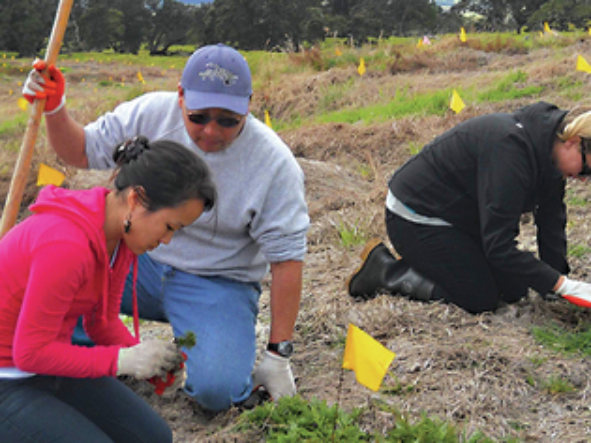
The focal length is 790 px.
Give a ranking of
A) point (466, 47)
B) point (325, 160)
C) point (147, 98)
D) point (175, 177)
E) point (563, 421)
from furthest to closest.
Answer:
1. point (466, 47)
2. point (325, 160)
3. point (147, 98)
4. point (563, 421)
5. point (175, 177)

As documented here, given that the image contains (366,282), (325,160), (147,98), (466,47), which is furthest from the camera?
(466,47)

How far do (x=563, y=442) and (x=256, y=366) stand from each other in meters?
1.41

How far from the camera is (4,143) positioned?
1066cm

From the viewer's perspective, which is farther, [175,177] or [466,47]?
[466,47]

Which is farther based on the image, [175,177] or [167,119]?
[167,119]

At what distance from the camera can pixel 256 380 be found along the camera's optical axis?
3.72m

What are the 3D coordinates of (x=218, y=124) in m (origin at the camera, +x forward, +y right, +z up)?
(3.46, -0.34, 0.42)

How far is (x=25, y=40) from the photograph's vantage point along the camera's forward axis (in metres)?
44.9

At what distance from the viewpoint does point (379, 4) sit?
3671 cm

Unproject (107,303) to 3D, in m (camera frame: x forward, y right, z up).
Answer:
(3.03, -0.73, -0.32)

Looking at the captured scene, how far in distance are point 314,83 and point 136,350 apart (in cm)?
1026

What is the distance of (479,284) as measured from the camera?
14.3ft

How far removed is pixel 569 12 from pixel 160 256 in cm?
2563

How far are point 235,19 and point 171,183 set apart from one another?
32426mm

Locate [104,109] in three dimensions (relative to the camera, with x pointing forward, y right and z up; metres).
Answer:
(11.61, -2.83, 1.65)

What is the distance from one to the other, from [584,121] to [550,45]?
36.6 ft

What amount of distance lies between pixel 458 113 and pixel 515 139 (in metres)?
5.40

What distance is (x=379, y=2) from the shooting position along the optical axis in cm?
3680

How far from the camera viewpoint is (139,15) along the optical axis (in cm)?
4615

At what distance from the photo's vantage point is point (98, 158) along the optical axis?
385 cm

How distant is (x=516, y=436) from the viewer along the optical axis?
10.4 feet
